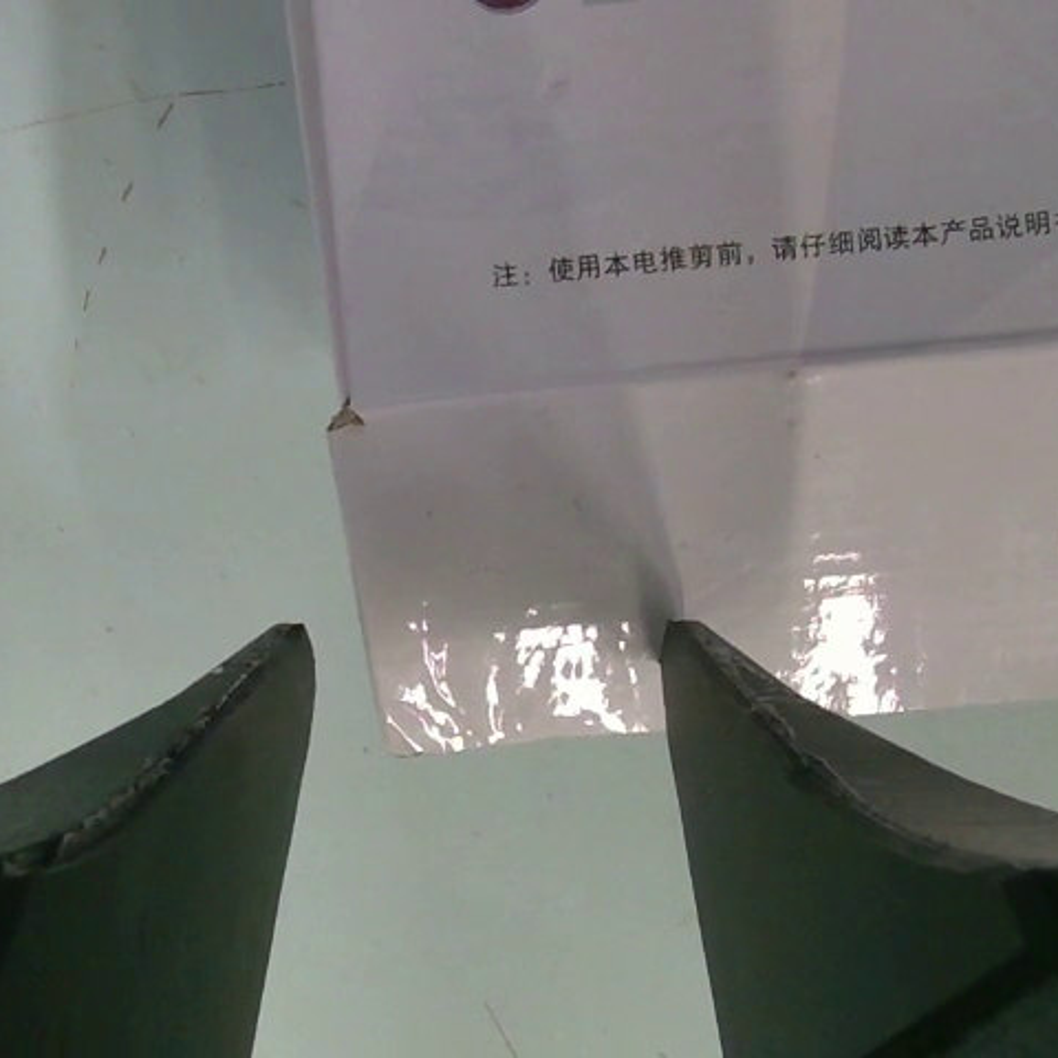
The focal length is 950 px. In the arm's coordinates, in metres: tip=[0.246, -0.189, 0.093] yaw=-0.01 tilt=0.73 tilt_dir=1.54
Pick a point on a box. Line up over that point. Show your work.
Box: at (880, 314)
Where the gripper would land: (483, 651)
Gap right in the image ≈ 0.055 m
Gap up in the image ≈ 0.052 m
Image right, in the arm's axes = (cos(yaw), sin(yaw)) = (cos(-0.01), sin(-0.01)) = (1.000, -0.010)
Image up, in the arm's axes = (-sin(yaw), cos(yaw)) = (0.010, 1.000)
Move = gap right × image right + gap up × image up = 0.055 × (1.000, -0.010) + 0.052 × (0.010, 1.000) = (0.056, 0.051) m
Target = tip + move = (0.246, -0.189) + (0.056, 0.051) = (0.302, -0.138) m
Length of the move = √(0.056² + 0.051²) = 0.076 m
Lined up already (within 0.02 m)? 0.076 ≥ 0.02, so no
